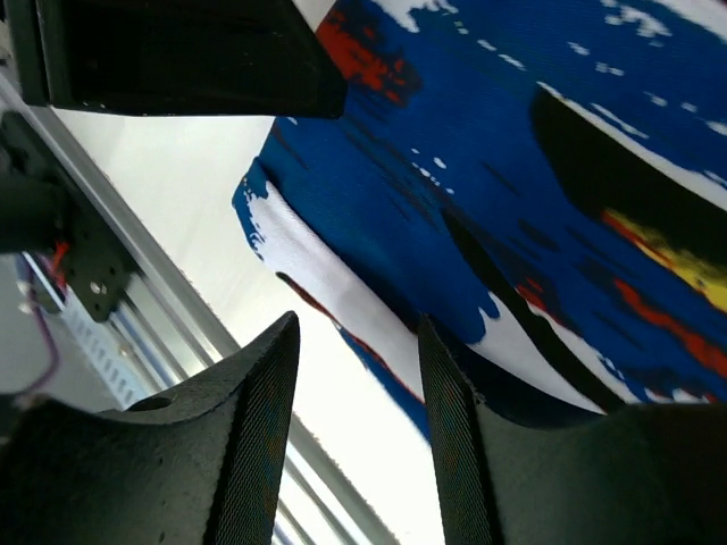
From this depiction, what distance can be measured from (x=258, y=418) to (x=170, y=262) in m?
0.240

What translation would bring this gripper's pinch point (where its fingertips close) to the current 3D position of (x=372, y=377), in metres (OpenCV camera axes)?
(0.006, 0.037, 0.083)

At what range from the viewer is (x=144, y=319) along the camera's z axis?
0.330 metres

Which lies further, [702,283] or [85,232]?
[85,232]

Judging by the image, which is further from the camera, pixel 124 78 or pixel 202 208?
pixel 202 208

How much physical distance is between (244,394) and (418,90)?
0.457ft

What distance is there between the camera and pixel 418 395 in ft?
0.683

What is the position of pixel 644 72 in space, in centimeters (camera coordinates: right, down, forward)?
(8.7, -6.2, 13.7)

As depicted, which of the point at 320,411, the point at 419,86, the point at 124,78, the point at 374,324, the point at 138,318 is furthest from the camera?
the point at 138,318

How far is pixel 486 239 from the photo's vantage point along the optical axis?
174mm

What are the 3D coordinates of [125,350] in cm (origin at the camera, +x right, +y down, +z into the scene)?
(-19.0, 6.2, 35.0)

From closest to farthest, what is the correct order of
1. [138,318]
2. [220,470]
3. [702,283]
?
[220,470] < [702,283] < [138,318]

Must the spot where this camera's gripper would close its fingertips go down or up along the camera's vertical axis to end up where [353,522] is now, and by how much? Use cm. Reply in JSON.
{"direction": "down", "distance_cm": 12.7}

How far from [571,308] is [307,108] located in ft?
0.380

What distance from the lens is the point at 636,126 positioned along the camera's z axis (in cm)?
14.1

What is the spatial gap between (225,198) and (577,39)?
199mm

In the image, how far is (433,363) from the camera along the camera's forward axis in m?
0.130

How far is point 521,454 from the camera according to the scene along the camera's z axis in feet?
0.183

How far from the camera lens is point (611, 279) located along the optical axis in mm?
153

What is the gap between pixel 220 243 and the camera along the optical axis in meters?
0.275

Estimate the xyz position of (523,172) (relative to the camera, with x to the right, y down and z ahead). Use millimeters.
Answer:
(58, -36, 162)

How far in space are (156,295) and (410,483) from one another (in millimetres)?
216

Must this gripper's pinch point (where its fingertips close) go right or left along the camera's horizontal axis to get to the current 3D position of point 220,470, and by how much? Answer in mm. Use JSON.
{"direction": "left", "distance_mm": 21}

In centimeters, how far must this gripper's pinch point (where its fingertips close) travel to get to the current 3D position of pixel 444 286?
5.3

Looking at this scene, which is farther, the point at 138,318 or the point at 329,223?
the point at 138,318

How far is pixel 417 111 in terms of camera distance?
0.179 metres
